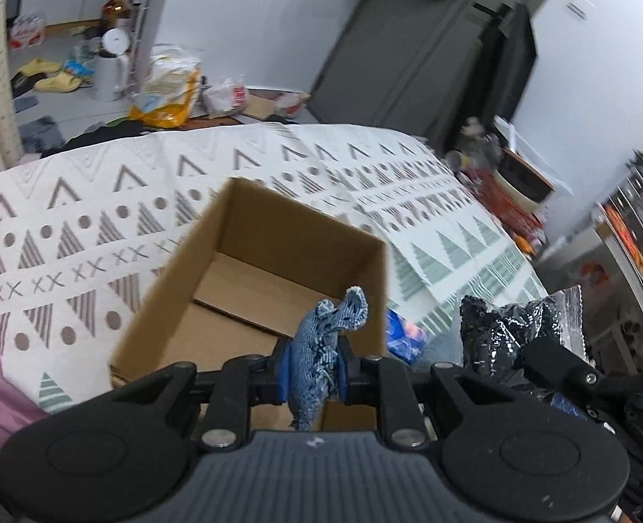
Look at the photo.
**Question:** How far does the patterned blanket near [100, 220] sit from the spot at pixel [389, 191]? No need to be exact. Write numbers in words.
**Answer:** forty-three centimetres

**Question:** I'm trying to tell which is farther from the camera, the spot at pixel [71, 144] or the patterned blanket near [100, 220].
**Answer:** the spot at pixel [71, 144]

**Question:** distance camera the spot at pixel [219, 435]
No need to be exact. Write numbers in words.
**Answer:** six centimetres

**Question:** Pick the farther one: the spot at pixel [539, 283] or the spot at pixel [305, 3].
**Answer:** the spot at pixel [305, 3]

